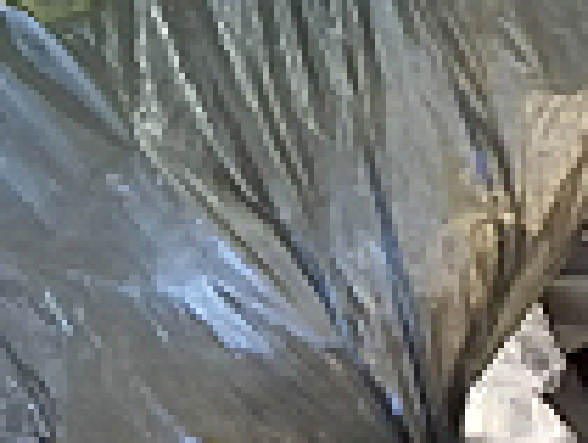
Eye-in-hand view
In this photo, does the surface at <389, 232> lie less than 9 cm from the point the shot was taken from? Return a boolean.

False

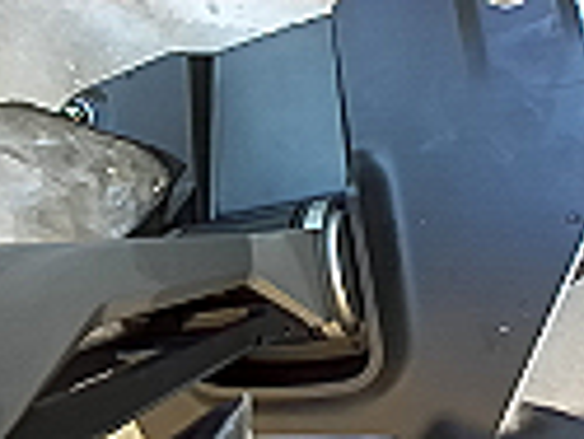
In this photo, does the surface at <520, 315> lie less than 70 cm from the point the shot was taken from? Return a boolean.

True

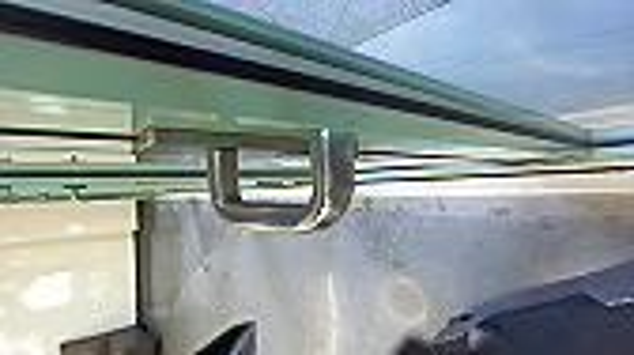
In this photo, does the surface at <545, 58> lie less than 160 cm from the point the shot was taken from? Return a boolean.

True

